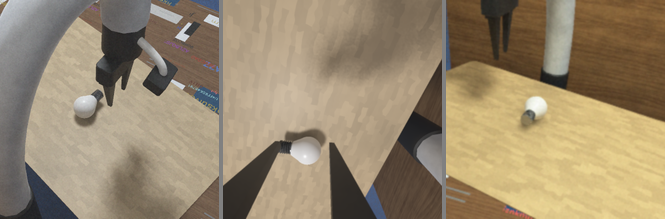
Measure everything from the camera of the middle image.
lateral delta fingertips to the bulb
Answer: Compared with the fingertips, the bulb sits off to the side by 0.021 m left.
How far must the jaws travel forward to reach the level of the bulb?
Answer: The forward distance from the fingertips along the gripper's pointing direction to the bulb is 0.086 m.
Does the robot need to move its hand up or down, as its camera sees things, to point at the bulb?
Answer: To line up on the bulb, the camera view shows the gripper should go down.
